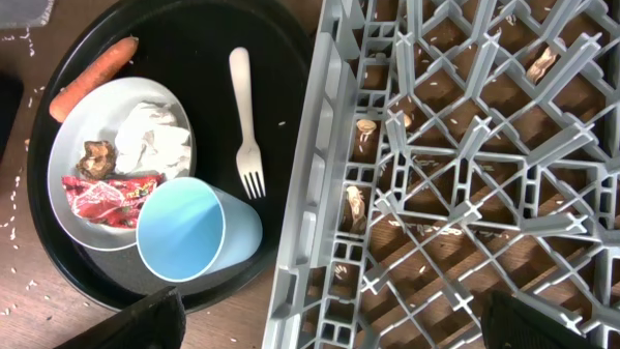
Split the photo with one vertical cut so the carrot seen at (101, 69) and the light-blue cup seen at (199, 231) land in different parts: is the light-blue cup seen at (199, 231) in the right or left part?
right
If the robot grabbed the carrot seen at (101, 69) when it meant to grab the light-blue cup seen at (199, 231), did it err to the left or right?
left
